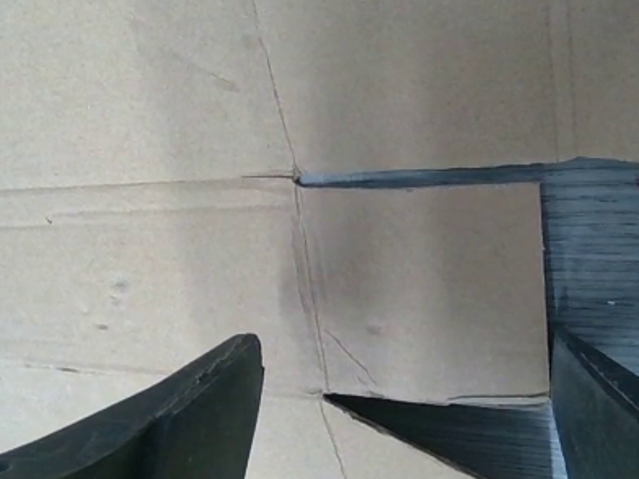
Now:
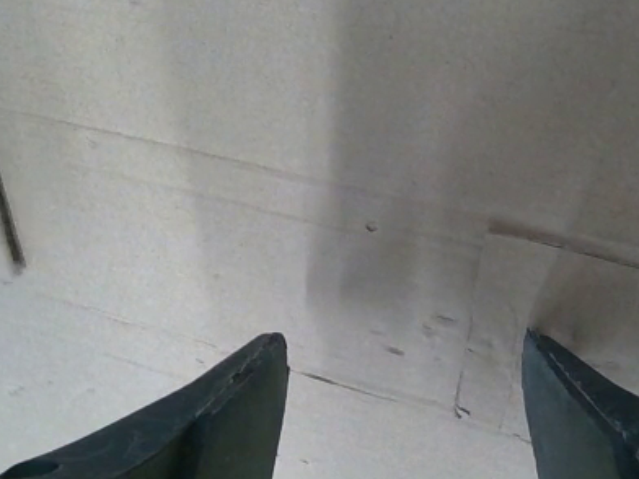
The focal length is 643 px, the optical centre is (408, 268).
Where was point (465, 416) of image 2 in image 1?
hidden
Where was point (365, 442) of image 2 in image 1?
hidden
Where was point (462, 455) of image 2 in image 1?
hidden
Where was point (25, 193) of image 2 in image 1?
out of view
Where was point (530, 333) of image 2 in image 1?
on the gripper
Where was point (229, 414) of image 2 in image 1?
on the gripper
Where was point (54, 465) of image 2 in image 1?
on the gripper
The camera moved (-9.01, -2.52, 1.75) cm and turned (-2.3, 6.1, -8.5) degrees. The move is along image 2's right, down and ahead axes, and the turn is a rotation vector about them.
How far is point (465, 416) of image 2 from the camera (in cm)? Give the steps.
In image 1: hidden, so can't triangulate
Depth by eye ≈ 16.8 cm
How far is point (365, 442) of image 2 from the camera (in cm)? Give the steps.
In image 1: hidden, so can't triangulate
Depth by eye ≈ 18.5 cm
